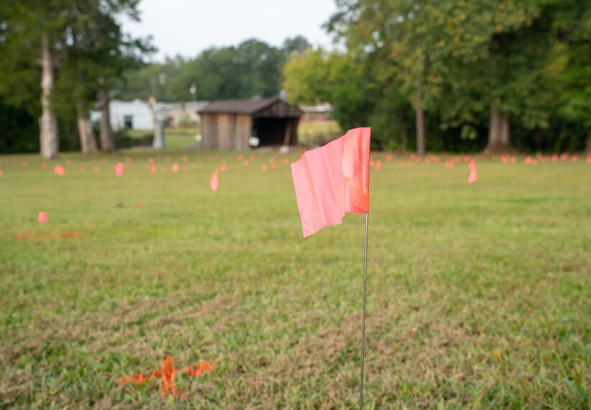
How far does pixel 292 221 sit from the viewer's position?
670cm

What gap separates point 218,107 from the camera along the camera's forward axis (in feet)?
116

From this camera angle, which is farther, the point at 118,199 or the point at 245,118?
the point at 245,118

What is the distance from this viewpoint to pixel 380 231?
5984mm

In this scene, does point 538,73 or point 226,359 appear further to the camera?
point 538,73

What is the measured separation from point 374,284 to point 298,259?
974 mm

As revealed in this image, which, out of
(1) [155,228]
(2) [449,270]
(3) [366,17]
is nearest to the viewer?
(2) [449,270]

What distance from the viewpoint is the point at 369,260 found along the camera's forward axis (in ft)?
15.1

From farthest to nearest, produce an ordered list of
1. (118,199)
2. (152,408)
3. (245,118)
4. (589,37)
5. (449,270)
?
1. (245,118)
2. (589,37)
3. (118,199)
4. (449,270)
5. (152,408)

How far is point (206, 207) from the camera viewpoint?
810 centimetres

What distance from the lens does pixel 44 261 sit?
15.2 ft

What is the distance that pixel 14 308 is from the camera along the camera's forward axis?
3373 millimetres

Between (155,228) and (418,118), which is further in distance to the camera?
(418,118)

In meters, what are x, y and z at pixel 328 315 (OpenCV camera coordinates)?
(0.21, 0.68, 3.22)

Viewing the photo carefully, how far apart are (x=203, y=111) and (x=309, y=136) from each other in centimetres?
795

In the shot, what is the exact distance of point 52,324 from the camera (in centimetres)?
312

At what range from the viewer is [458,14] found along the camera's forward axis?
68.7ft

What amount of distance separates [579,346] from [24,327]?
3.09 m

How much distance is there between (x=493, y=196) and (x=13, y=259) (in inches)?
298

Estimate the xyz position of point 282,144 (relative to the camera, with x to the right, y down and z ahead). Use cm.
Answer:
(-88, -426, 3669)

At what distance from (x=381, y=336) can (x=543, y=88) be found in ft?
77.4

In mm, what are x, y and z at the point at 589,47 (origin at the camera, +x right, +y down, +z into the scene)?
(12839, -6899, 22859)

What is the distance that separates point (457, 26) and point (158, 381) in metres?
21.9
